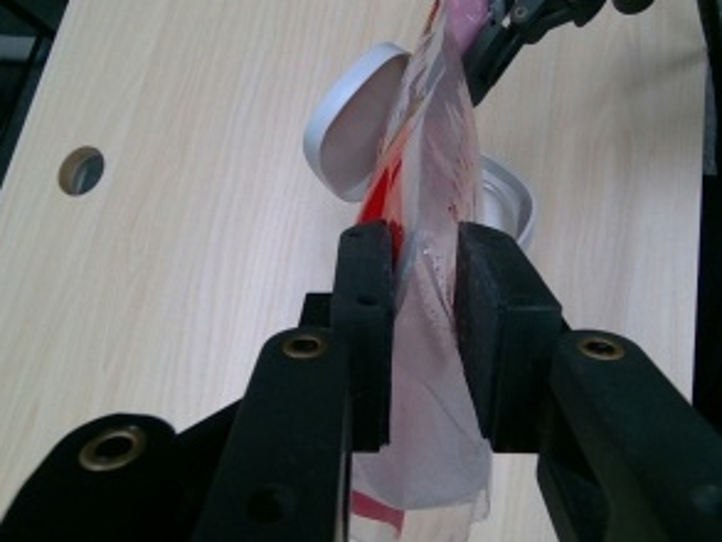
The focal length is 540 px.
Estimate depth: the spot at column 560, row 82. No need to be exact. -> ~406 mm
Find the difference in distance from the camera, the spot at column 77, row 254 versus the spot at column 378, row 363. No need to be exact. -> ~396 mm
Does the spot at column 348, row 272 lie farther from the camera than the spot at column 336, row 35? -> Nope
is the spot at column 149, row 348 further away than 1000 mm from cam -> Nope
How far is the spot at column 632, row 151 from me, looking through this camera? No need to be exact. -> ~379 mm
